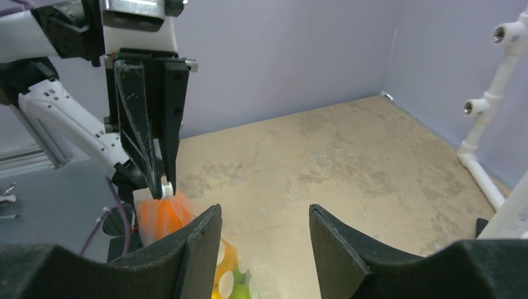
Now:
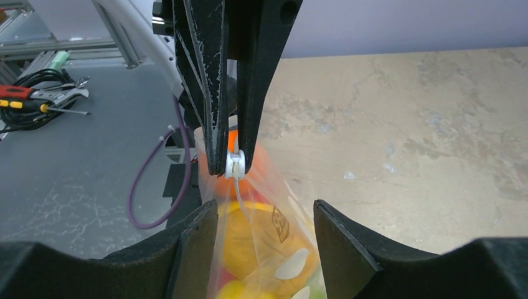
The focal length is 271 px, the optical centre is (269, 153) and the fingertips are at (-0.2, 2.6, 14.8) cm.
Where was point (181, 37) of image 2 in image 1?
[124, 131]
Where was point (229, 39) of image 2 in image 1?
[152, 127]
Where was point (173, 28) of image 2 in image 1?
[119, 129]
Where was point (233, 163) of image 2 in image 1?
[165, 188]
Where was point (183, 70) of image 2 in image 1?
[127, 149]
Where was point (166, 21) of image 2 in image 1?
[113, 125]
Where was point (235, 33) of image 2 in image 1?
[154, 123]
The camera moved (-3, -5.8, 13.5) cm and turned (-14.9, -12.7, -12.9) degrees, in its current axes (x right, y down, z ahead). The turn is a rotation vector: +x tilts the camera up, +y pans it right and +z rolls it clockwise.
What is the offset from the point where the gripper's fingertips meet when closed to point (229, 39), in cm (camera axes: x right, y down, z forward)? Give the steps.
In image 1: (152, 127)
Lens distortion: small
Corrected for the turn = (152, 127) rotated by (14.9, 12.7, 12.9) degrees = (229, 37)
Parallax in y = 37 - 39 = -2 px, too small to triangulate
Depth by eye ≈ 13.5 cm
Right of the camera = (x - centre x) · depth / focal length = (229 - 269) · 13.5 / 271 = -2.0 cm
Down from the camera = (y - centre y) · depth / focal length = (39 - 153) · 13.5 / 271 = -5.7 cm
From the fingertips = (right, down, depth) - fingertips = (-2.0, -5.7, 13.5) - (-0.2, 2.6, 14.8) = (-1.8, -8.3, -1.3) cm
Between the fingers? no
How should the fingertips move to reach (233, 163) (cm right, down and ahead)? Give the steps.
In image 1: (165, 188)
Lens distortion: small
Corrected for the turn = (165, 188) rotated by (14.9, 12.7, 12.9) degrees = (232, 101)
Parallax in y = 101 - 163 = -62 px
Pixels from centre = 101 - 153 = -52 px
Depth = (focal length · move down - pixels from centre · move ahead) / parallax = (271 · (-5.8) - (-52) · 13.5) / (-62) = (-1571.8 - (-702)) / (-62) = -869.8 / (-62) = 14.0 cm
Right of the camera = (x - centre x) · depth / focal length = (233 - 269) · 14.0 / 271 = -1.9 cm
Down from the camera = (y - centre y) · depth / focal length = (163 - 153) · 14.0 / 271 = 0.5 cm
From the fingertips = (right, down, depth) - fingertips = (-1.9, 0.5, 14.0) - (-0.2, 2.6, 14.8) = (-1.7, -2.1, -0.8) cm
Between the fingers? no
